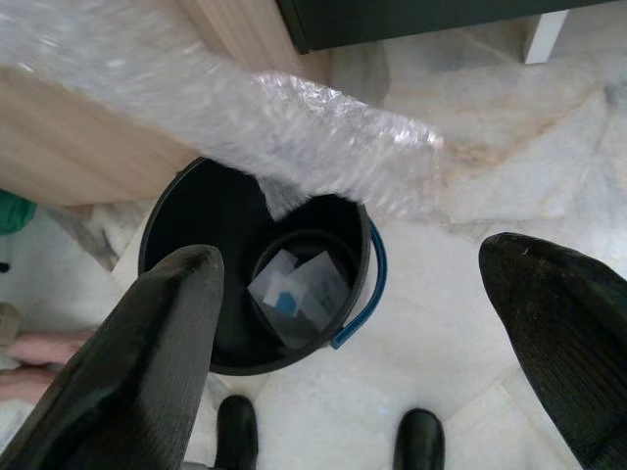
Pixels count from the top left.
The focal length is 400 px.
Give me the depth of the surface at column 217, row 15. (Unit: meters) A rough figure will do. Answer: The surface at column 217, row 15 sits about 0.37 meters away.
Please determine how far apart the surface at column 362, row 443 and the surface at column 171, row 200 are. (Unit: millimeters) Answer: 476 millimeters or so.
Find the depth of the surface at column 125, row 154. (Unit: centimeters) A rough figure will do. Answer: About 55 centimeters.
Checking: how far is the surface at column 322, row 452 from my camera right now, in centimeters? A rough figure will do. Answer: Roughly 64 centimeters from the viewpoint.
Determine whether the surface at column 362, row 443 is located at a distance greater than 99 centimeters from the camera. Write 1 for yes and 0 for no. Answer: 0
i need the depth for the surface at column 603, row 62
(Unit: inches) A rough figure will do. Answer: The depth is 27 inches.
